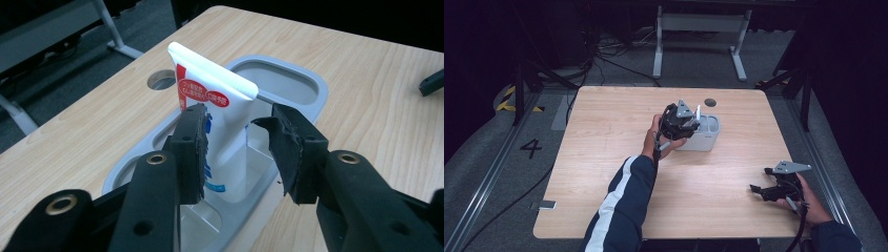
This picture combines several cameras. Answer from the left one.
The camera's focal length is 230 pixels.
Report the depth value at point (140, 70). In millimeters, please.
385 millimeters from the camera.

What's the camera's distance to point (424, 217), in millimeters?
Its depth is about 61 millimeters.

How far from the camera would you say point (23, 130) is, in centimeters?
122.2 centimeters.

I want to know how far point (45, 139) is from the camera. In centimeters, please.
Close to 30.6 centimeters.

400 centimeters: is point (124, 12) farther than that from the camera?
no

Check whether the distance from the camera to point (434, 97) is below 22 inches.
yes

